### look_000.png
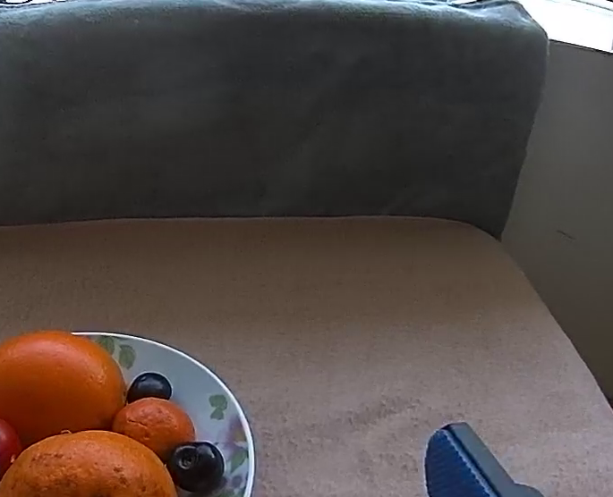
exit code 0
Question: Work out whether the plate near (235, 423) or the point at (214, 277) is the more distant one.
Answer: The point at (214, 277)

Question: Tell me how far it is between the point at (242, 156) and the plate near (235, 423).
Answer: Approximately 22.7 cm

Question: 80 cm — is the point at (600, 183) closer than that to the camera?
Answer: Yep

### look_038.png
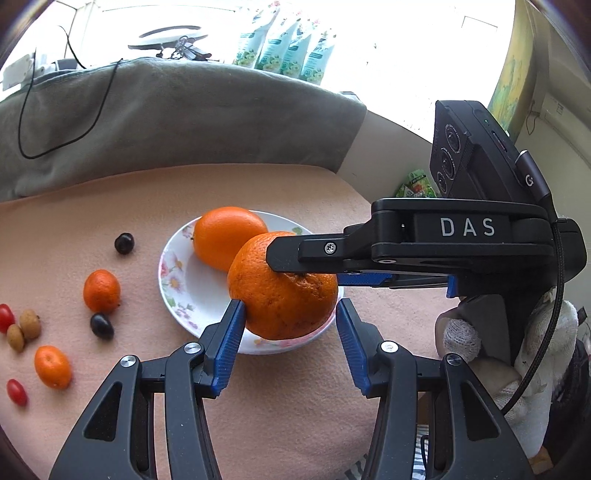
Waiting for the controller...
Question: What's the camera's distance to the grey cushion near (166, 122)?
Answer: Approximately 25.9 cm

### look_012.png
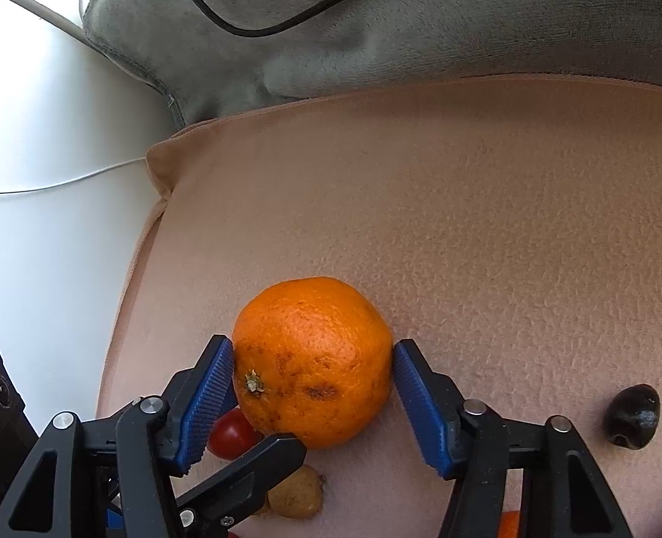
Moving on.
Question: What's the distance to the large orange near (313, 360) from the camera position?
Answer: Approximately 10.5 cm

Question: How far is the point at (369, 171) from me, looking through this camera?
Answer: Approximately 17.4 cm

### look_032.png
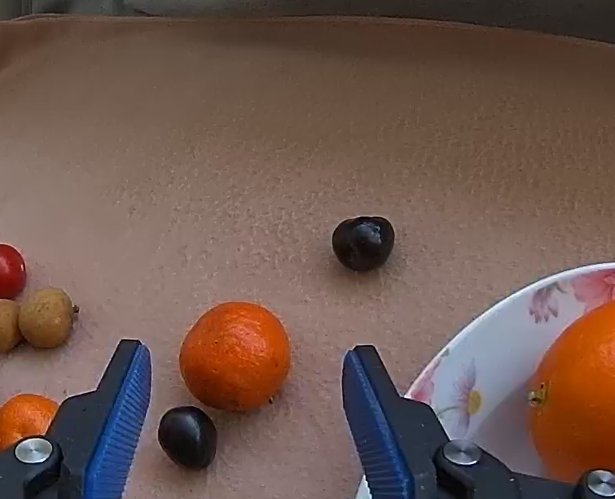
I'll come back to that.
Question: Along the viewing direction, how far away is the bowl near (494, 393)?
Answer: Approximately 15.3 cm

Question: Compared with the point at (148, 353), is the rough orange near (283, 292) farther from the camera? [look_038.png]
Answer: Nope

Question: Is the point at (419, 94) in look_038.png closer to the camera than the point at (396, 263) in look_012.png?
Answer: Nope

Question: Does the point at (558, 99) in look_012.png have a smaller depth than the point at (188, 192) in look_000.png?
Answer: Yep

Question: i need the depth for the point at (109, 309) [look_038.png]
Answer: Approximately 14.9 cm

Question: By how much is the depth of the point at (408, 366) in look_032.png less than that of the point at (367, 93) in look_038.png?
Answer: 103.5 cm

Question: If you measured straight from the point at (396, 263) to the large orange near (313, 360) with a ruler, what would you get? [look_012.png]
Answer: Approximately 6.7 cm

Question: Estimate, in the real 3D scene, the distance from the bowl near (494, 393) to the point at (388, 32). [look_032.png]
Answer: Approximately 21.5 cm

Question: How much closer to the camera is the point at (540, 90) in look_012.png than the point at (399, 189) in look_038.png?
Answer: 63.5 cm

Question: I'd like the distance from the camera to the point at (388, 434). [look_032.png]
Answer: Approximately 8.9 cm

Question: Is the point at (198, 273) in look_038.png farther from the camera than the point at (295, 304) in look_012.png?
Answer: Yep

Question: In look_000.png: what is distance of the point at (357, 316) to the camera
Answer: Approximately 37.4 cm

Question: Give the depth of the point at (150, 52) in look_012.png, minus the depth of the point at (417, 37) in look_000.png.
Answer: -19.0 cm

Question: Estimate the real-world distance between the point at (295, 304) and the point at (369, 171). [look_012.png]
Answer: Approximately 9.5 cm

